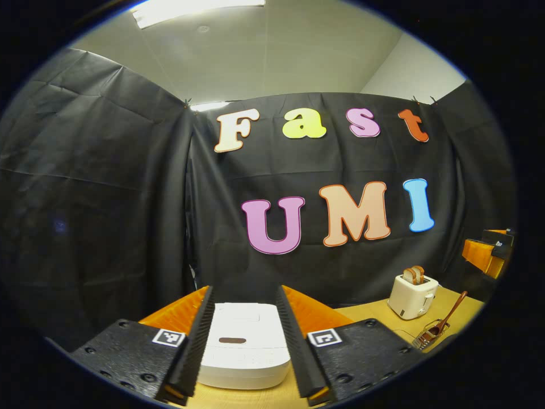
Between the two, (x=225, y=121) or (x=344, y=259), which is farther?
(x=225, y=121)

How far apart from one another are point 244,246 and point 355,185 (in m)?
0.661

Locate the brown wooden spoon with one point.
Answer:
(442,324)

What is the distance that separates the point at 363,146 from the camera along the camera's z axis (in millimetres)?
876

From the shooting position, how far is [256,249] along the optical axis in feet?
2.862

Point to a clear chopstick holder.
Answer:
(422, 337)

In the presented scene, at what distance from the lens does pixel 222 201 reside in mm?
939

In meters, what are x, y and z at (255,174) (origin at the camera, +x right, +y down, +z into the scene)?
(-0.089, -0.183, 0.945)

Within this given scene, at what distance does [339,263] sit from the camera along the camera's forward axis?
79.5cm

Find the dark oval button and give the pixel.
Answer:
(232, 340)

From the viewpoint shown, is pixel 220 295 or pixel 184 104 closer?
pixel 220 295

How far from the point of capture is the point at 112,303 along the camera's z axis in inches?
14.67

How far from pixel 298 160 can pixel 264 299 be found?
833mm

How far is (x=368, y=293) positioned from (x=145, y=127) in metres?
1.472

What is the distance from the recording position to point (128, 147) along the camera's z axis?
56.4 cm

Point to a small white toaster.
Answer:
(412, 295)

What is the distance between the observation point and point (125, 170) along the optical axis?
1.813 feet

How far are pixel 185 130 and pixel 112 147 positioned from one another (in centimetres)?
56.3

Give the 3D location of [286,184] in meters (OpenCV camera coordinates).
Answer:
(0.074, -0.110, 0.899)

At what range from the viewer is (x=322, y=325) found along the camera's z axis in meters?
0.083

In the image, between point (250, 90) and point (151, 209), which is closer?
point (151, 209)
